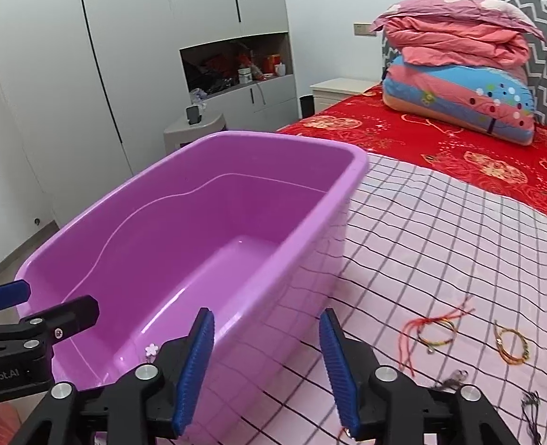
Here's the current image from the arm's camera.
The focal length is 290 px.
Q: How far away does point (x=240, y=28) sit from the point where this was shot? Measure in centimeters. No need to be exact. Leave out the unit.
A: 169
Q: How far away does point (x=389, y=400) sit from the point where this was shot? Measure in centimeters. No need to be exact. Leave out the unit.
A: 7
Q: How far away does point (x=369, y=165) sit from the point where this was shot? Measure in centimeters. No need to be exact. Leave out the unit.
A: 29
Q: How far away does point (x=178, y=139) sit from the point where this was shot? Measure in centimeters. No need to be exact. Leave out the unit.
A: 136
